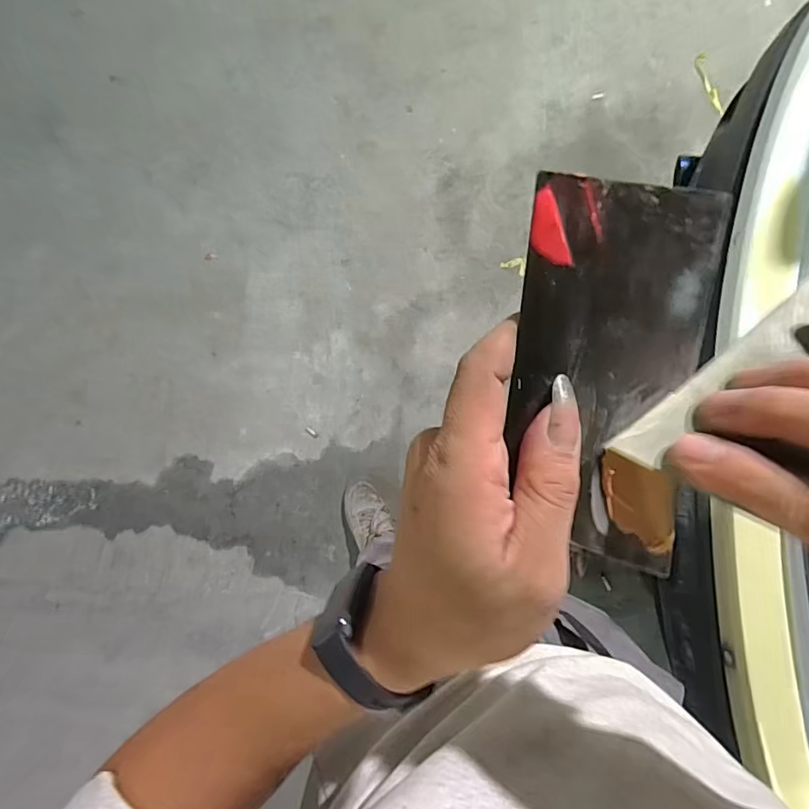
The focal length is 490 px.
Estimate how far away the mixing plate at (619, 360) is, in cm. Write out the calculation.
Endpoints: (641, 183), (582, 552)
Physical size ≈ 14.1 cm
Size in the image = √((641 − 582)² + (552 − 183)²) = 374 px
Distance from the camera = focal length × physical size / size in the image = 490 × 14.1 / 374 = 18.5 cm
